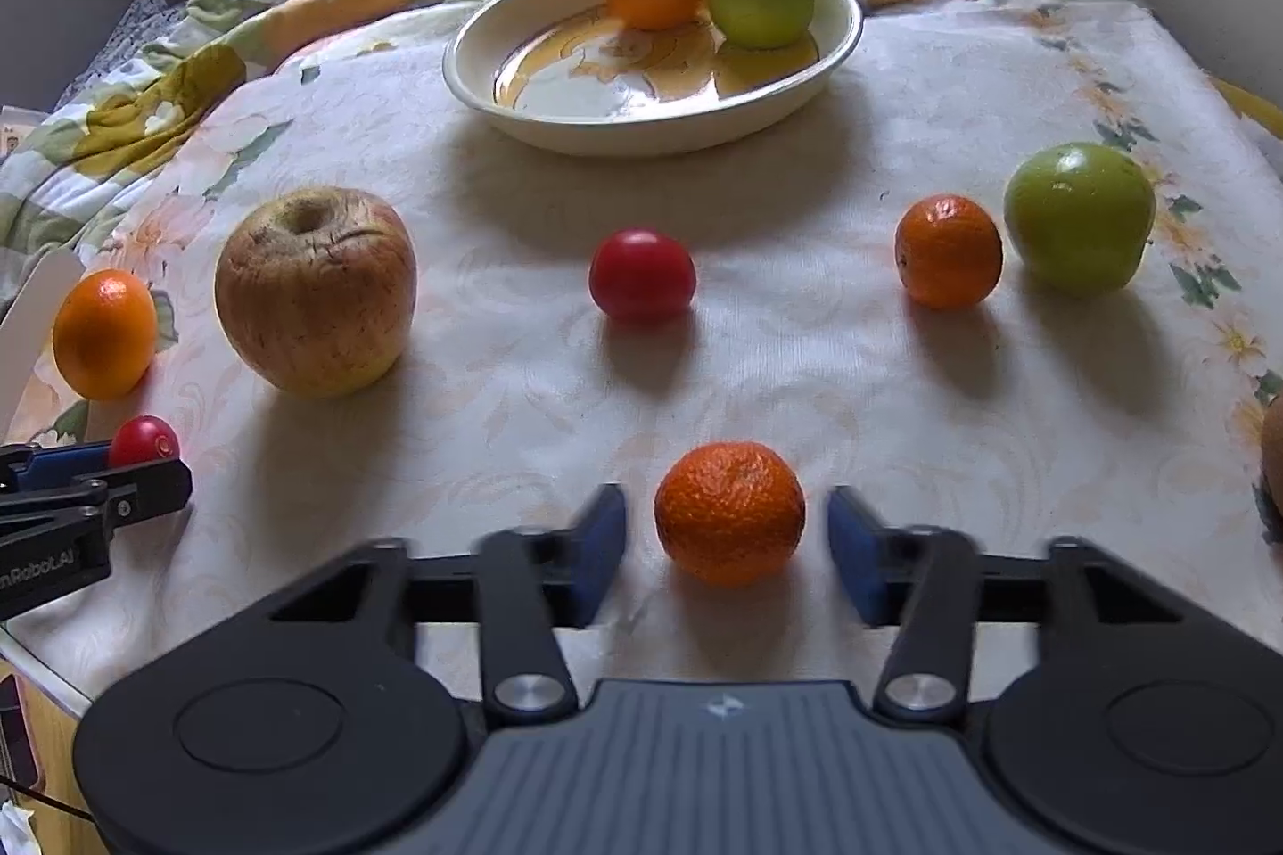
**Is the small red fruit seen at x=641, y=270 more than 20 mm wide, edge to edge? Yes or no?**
yes

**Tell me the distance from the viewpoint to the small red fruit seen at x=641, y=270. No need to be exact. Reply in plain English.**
The small red fruit seen at x=641, y=270 has a depth from the camera of 195 mm.

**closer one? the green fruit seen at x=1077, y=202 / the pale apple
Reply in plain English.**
Between the green fruit seen at x=1077, y=202 and the pale apple, the one closer to the camera is the pale apple.

